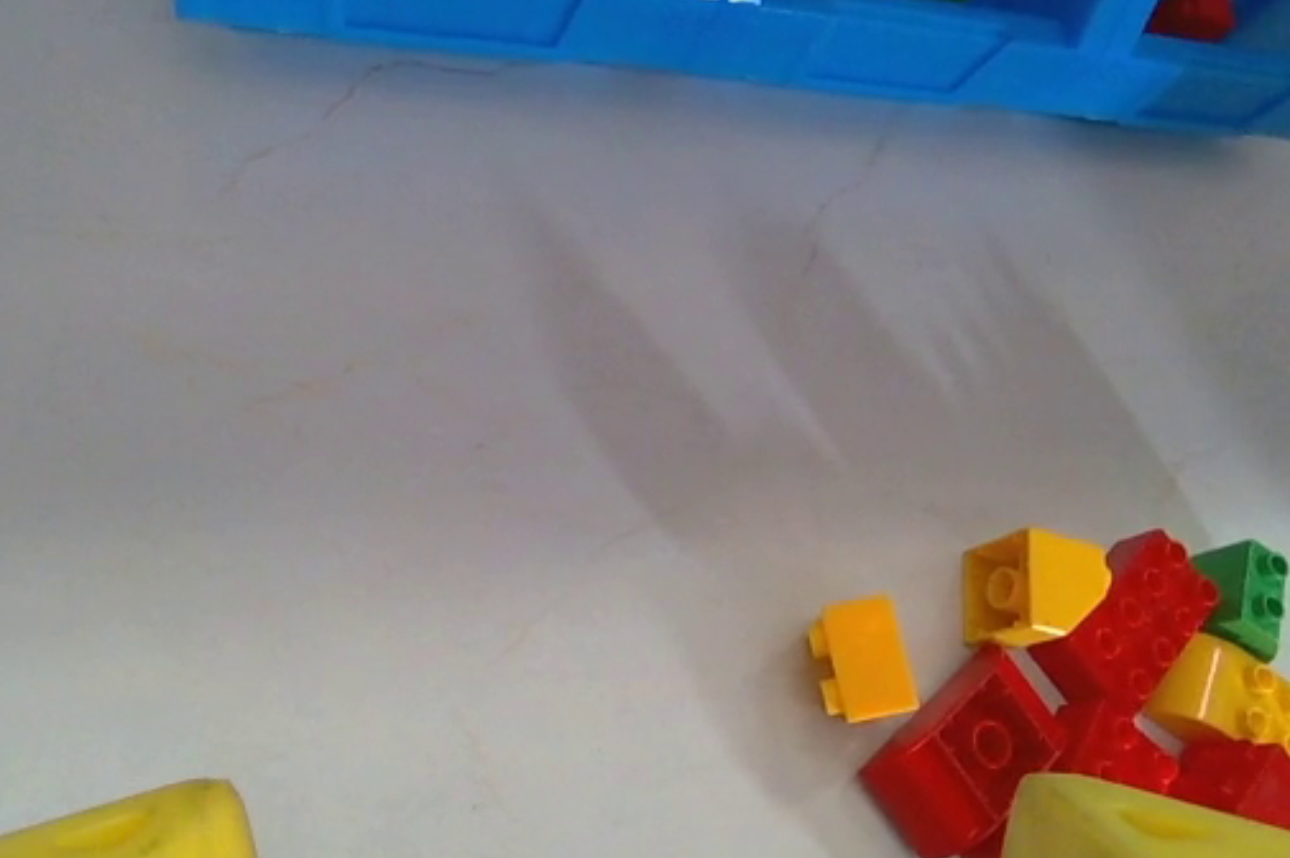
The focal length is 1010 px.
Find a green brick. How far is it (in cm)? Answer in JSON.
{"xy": [1250, 573], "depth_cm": 33.1}
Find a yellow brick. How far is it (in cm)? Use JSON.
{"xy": [1033, 583], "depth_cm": 29.5}
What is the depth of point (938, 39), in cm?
33.4
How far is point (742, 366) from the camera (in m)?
0.324
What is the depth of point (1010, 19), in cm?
34.2
